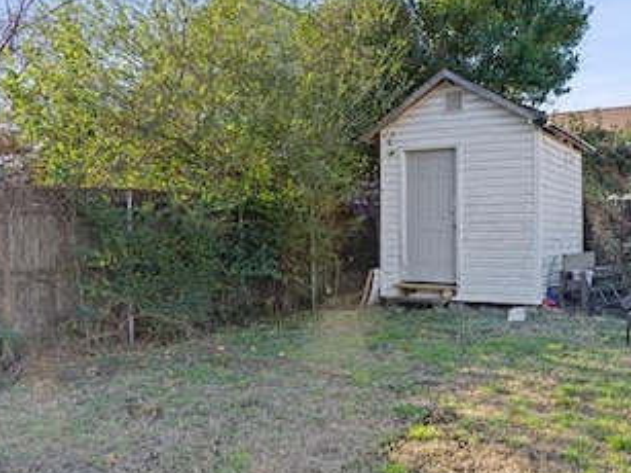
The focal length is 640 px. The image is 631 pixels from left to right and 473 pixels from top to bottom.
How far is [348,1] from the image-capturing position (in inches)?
347

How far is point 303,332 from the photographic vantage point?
7509 mm

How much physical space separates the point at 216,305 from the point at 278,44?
311cm

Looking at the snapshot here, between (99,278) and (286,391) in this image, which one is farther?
(99,278)

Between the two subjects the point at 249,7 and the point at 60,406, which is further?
the point at 249,7

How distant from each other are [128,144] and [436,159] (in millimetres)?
3956

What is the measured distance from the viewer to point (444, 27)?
41.5 ft

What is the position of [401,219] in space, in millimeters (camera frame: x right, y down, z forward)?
(1272, -251, 9239)

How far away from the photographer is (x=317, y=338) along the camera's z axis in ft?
23.3

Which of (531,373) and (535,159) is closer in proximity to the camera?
(531,373)

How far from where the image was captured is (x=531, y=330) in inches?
271

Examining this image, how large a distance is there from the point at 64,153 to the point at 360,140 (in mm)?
3918

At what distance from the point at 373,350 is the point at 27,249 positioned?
10.7 feet

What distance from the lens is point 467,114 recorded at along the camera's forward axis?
28.1 ft

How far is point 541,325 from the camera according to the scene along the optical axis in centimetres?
711

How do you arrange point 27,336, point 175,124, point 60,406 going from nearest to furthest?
1. point 60,406
2. point 27,336
3. point 175,124

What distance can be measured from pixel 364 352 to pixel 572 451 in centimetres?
304

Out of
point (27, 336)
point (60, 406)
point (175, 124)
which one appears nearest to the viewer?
point (60, 406)

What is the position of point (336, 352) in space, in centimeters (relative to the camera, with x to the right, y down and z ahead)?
(22, 111, 622)

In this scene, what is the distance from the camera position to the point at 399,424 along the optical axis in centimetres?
389

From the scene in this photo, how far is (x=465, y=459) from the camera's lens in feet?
10.7

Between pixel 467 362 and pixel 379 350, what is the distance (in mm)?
1027

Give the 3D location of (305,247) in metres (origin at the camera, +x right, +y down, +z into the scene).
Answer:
(-0.09, 0.15, 8.77)
